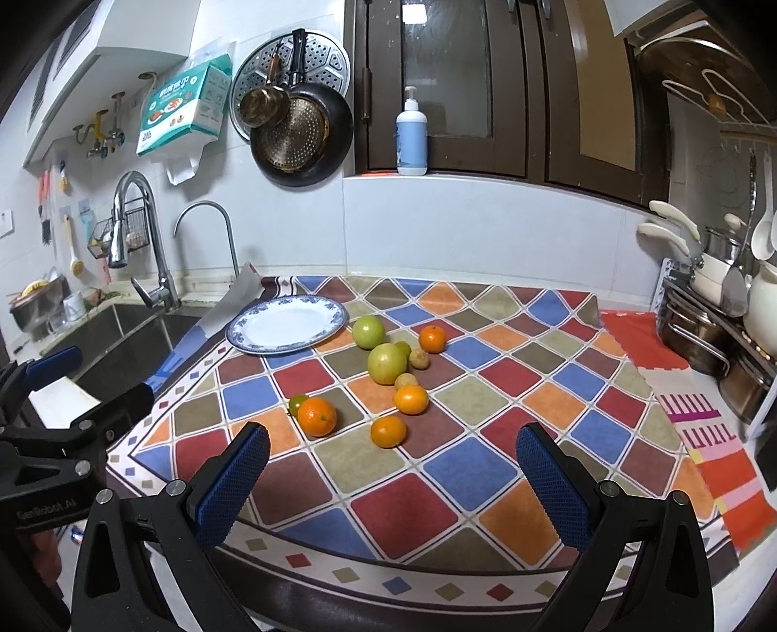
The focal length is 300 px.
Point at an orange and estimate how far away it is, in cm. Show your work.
Pixel: (389, 431)
Endpoints: (370, 437), (407, 426)
Span in pixels = √((407 - 370)² + (437 - 426)²) = 39 px
Physical span ≈ 3.8 cm
Distance = focal length × physical span / span in pixels = 300 × 3.8 / 39 = 29.2 cm
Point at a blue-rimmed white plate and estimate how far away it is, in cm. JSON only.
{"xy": [288, 324], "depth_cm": 51.8}
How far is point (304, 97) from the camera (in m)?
0.41
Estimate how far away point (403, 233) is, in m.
0.57
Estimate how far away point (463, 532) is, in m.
0.20
